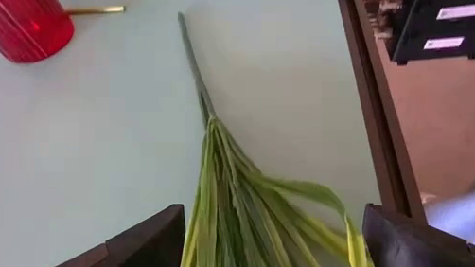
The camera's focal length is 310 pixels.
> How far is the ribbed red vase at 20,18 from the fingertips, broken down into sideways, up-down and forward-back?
Move the gripper 6.6 inches to the left, 3.1 inches up and 5.2 inches forward.
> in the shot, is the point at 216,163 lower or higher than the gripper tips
In the shot, the point at 216,163 appears higher than the gripper tips.
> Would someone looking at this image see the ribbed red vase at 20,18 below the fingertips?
No.
